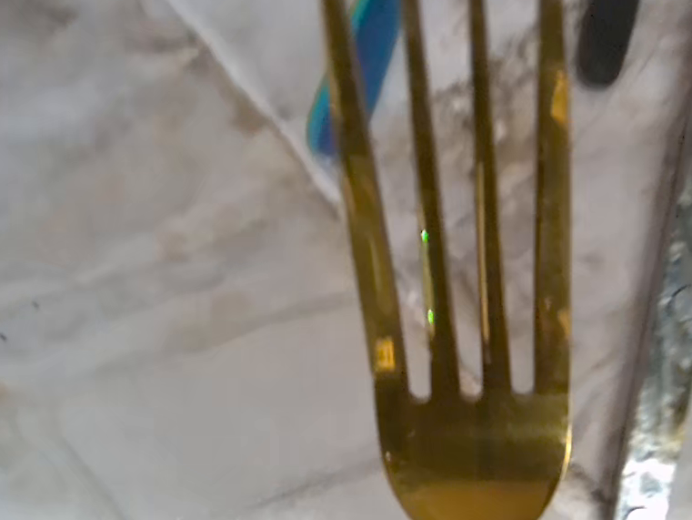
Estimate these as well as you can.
depth of the spot at pixel (678, 210)
=> 11.8 cm.
Between the spot at pixel (75, 284) and the spot at pixel (678, 210), what's the distance?
=> 12.8 cm.
Relative to the camera, is the spot at pixel (627, 139) farther off than the spot at pixel (75, 284)? True or false?
=> False.
The spot at pixel (416, 232) — depth?
=> 13.3 cm.
Say how far the spot at pixel (190, 418) is from the spot at pixel (637, 234).
=> 10.5 cm.
